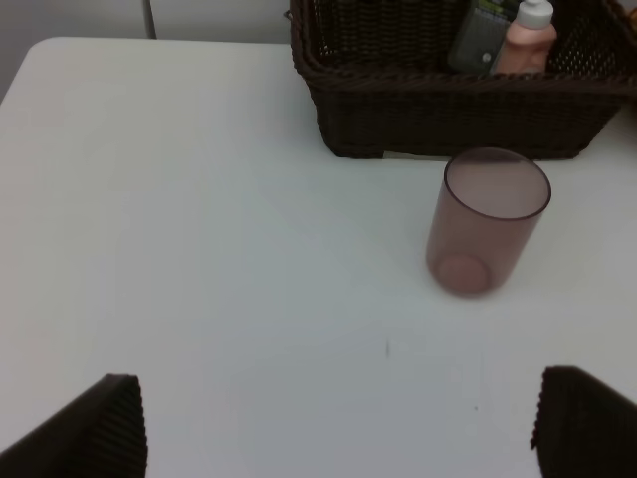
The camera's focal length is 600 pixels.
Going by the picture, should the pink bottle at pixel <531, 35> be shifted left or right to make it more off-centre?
Right.
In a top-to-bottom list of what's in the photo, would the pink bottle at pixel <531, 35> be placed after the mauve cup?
No.
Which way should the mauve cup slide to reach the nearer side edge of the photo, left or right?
Right.
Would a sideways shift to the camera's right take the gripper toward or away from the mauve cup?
Toward.
